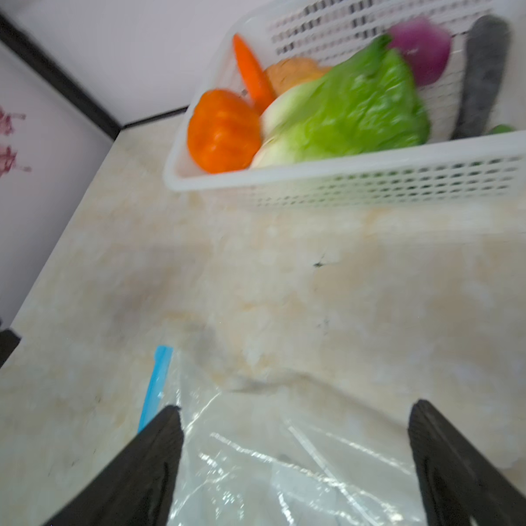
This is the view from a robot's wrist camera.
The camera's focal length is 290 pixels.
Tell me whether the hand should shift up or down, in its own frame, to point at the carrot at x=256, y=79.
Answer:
up
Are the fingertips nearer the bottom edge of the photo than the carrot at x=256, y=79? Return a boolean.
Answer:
true
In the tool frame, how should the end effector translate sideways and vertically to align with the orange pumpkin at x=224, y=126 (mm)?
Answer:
60mm to the left, 61mm up
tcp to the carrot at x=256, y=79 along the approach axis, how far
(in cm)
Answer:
34.4cm
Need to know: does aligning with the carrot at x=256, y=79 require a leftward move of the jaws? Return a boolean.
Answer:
true
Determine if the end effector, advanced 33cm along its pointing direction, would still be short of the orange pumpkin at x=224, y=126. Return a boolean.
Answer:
false
